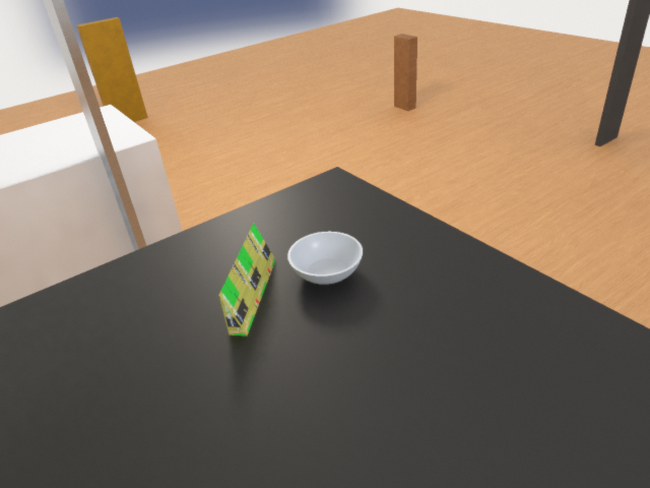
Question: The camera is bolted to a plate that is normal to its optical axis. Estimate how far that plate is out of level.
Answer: 55 degrees.

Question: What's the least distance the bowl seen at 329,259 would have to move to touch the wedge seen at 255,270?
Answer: 35mm.

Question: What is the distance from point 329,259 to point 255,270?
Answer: 101mm.

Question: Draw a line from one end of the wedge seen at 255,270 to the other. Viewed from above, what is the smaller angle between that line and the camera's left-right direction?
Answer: 81 degrees.

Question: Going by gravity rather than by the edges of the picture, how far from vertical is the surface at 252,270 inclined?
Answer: 19 degrees.

